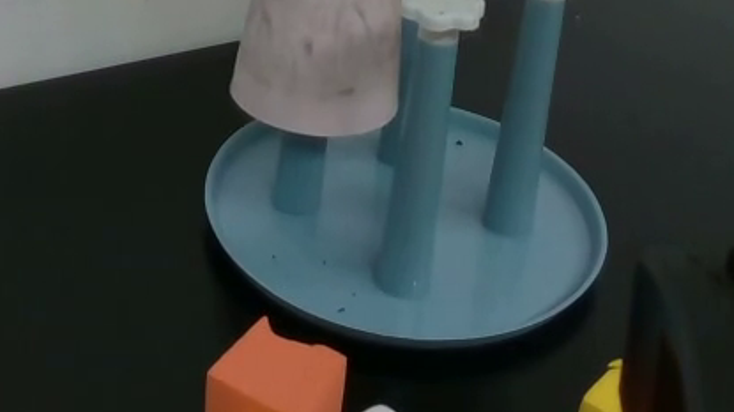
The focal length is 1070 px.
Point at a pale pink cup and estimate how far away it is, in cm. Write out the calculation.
Location: (319, 55)
Endpoints: (248, 16), (400, 23)
Span in the image = √((400 − 248)² + (23 − 16)²) = 152 px
True span ≈ 7.1 cm
Depth = focal length × true span / span in the image = 1070 × 7.1 / 152 = 50.0 cm
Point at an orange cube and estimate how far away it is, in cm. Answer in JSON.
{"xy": [275, 388], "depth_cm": 36.9}
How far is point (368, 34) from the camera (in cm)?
46.6
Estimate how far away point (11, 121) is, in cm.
59.0
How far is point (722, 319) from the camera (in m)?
0.095
